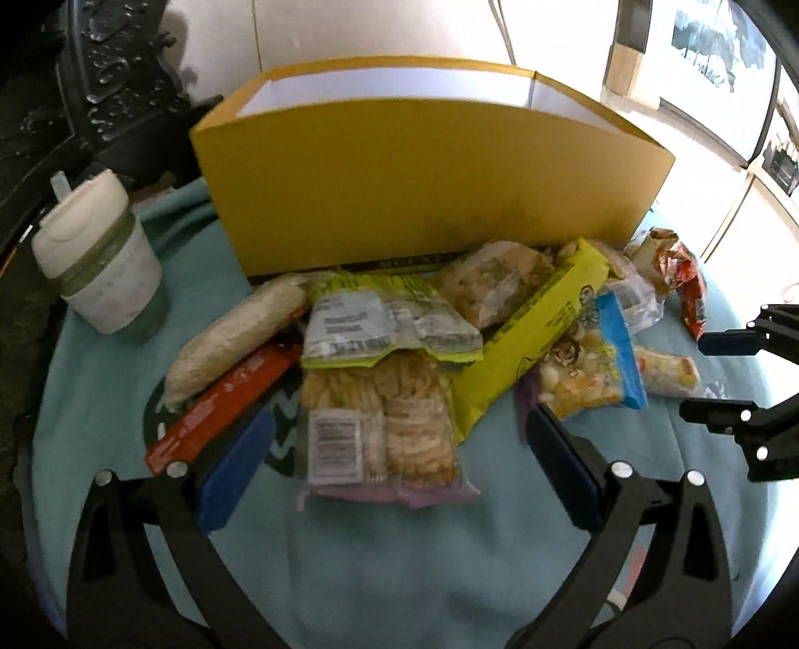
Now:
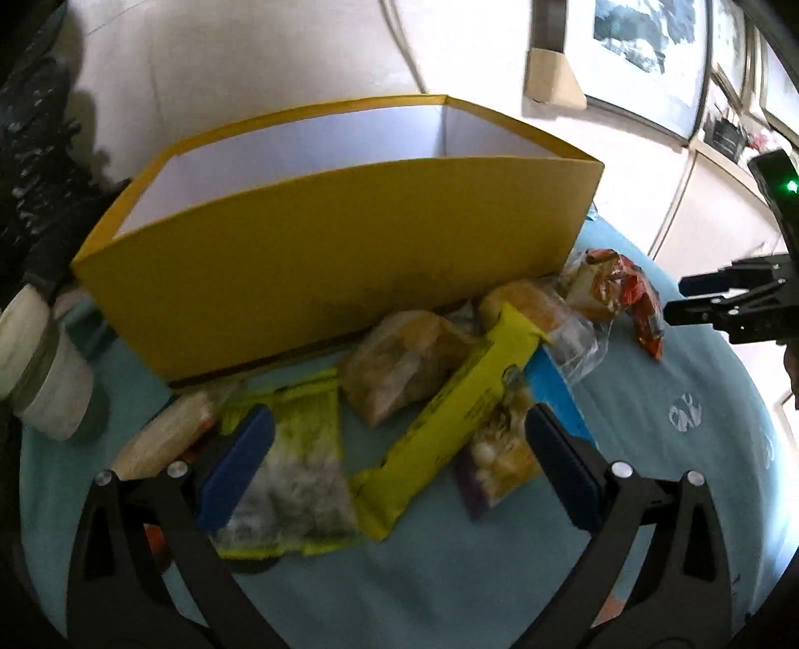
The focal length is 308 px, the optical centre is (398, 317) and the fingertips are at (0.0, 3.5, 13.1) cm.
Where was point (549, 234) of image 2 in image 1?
[620, 204]
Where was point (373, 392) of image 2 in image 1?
[477, 304]
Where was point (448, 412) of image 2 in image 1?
[533, 319]
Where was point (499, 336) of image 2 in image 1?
[577, 260]
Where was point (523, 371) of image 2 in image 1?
[596, 299]
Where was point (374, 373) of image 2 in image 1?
[478, 287]
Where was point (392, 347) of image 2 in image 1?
[494, 268]
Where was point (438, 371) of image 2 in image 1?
[530, 295]
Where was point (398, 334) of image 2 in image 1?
[500, 258]
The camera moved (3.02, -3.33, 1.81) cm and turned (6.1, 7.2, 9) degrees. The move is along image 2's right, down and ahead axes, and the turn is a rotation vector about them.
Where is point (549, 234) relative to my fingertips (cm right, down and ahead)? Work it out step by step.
Same point in image 1: (620, 204)
Lens distortion: too large to triangulate
Depth by eye ≈ 19.2 cm
Right of the camera ≈ 10.5 cm
Down from the camera ≈ -5.8 cm
Offset = (right, down, depth) - fingertips = (10.5, -5.8, 19.2) - (0.0, 3.5, 13.1) = (10.5, -9.3, 6.1) cm
Is that point where the fingertips would close? no
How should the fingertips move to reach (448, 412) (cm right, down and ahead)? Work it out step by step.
Same point in image 1: (533, 319)
Lens distortion: too large to triangulate
Depth by eye ≈ 13.3 cm
Right of the camera ≈ 2.2 cm
Down from the camera ≈ 4.3 cm
Offset = (right, down, depth) - fingertips = (2.2, 4.3, 13.3) - (0.0, 3.5, 13.1) = (2.2, 0.8, 0.2) cm
Is that point where the fingertips would close? maybe
